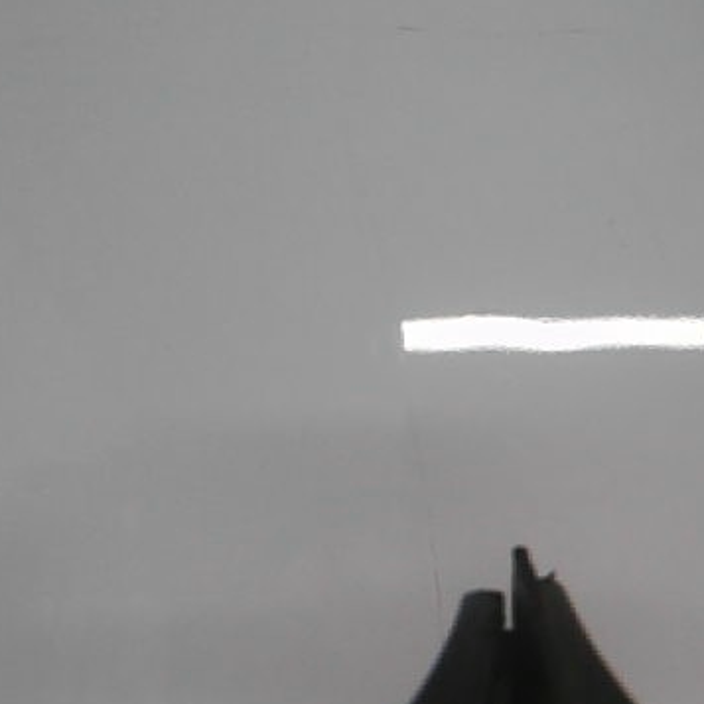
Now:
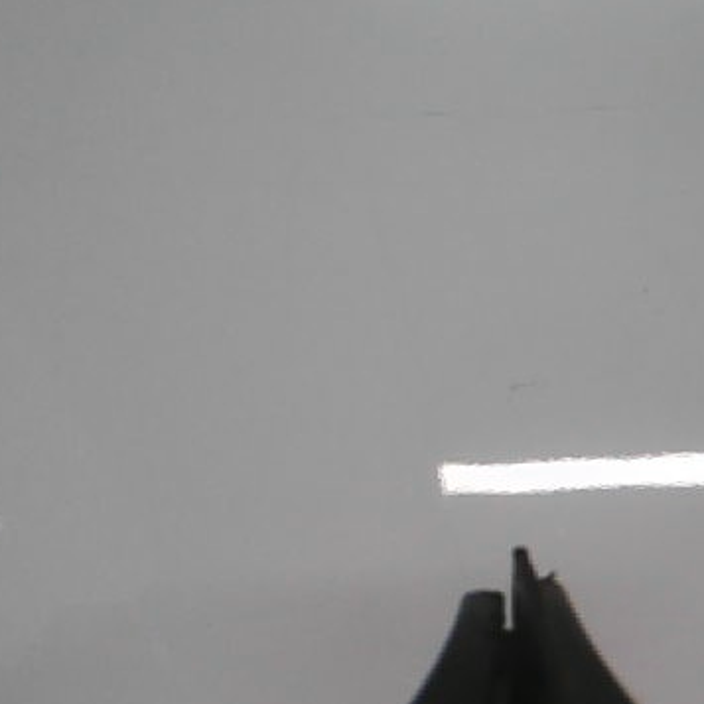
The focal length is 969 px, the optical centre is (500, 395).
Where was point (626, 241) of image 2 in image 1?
[595, 171]
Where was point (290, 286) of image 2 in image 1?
[260, 203]
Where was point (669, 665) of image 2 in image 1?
[613, 578]
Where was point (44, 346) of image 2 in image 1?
[12, 253]
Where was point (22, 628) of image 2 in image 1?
[1, 527]
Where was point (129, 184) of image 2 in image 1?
[94, 88]
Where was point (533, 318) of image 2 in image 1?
[500, 245]
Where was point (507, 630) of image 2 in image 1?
on the gripper
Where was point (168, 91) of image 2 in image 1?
out of view
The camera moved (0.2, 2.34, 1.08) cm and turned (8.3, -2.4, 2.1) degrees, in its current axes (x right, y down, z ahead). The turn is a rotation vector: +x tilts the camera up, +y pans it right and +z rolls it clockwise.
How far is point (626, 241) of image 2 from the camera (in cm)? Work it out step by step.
Same point in image 1: (595, 171)
Lens distortion: small
Corrected for the turn = (595, 171) rotated by (-8.3, 2.4, -2.1) degrees = (628, 310)
Shift in y = 310 - 241 = 69 px
Pixels from centre = 310 - 395 = -85 px
Depth = (focal length * move down - pixels from centre * move ahead) / shift = (969 * 2.34 - (-85) * 1.08) / 69 = (2267.46 - (-91.8)) / 69 = 2359.26 / 69 = 34.2 cm
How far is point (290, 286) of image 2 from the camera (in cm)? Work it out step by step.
Same point in image 1: (260, 203)
Lens distortion: small
Corrected for the turn = (260, 203) rotated by (-8.3, 2.4, -2.1) degrees = (302, 355)
Shift in y = 355 - 286 = 69 px
Pixels from centre = 355 - 395 = -40 px
Depth = (focal length * move down - pixels from centre * move ahead) / shift = (969 * 2.34 - (-40) * 1.08) / 69 = (2267.46 - (-43.2)) / 69 = 2310.66 / 69 = 33.5 cm
